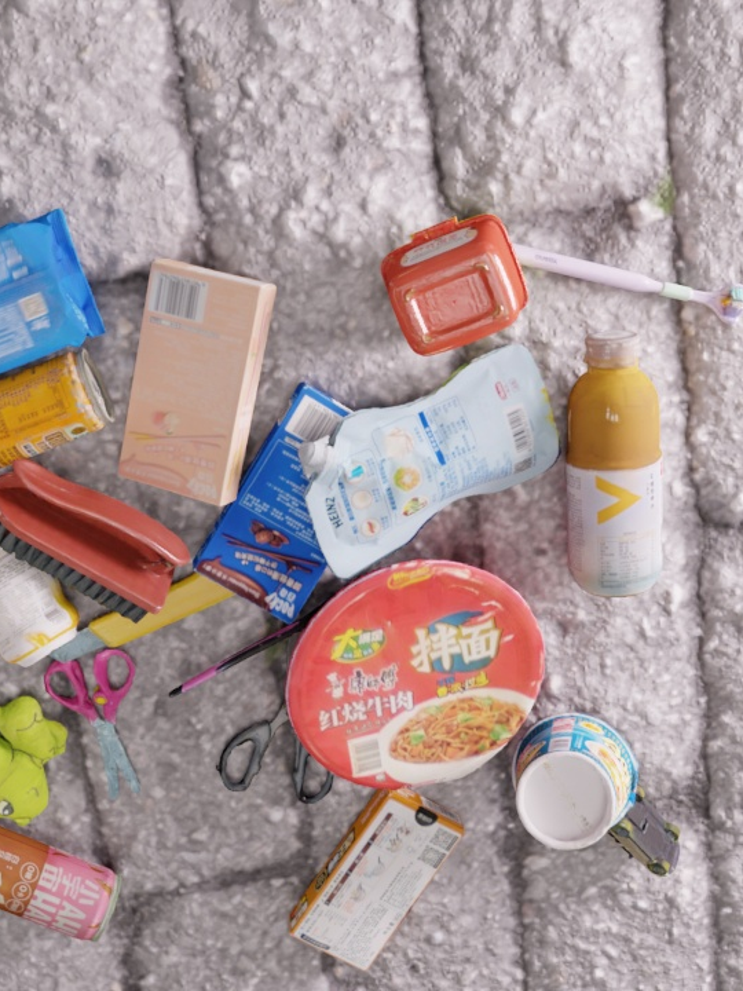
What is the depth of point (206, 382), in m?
0.864
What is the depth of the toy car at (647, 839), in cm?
101.9
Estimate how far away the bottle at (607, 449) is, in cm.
91.0
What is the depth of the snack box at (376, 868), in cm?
102.4
